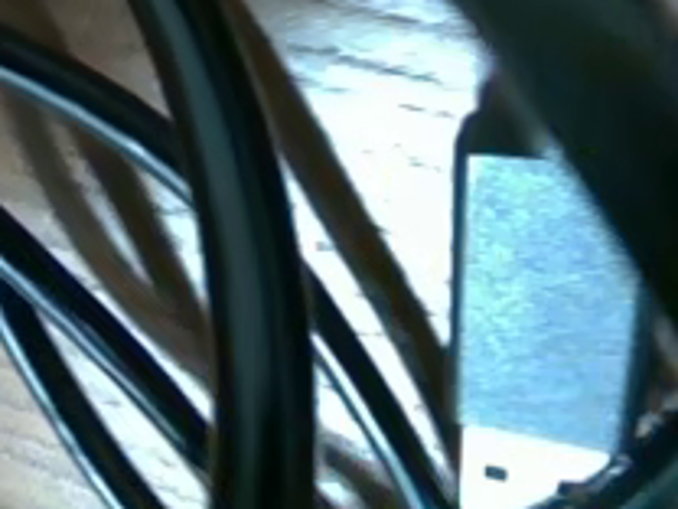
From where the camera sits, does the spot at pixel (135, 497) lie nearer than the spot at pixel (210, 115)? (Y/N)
N

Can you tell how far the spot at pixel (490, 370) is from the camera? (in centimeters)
9.0

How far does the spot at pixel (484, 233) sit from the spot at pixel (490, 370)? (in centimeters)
1.2

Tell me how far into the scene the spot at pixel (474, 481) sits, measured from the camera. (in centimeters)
9.6

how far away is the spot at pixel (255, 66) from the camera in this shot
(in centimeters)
8.8

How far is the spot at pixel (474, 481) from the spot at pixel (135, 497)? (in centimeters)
3.8

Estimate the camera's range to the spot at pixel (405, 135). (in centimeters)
8.8

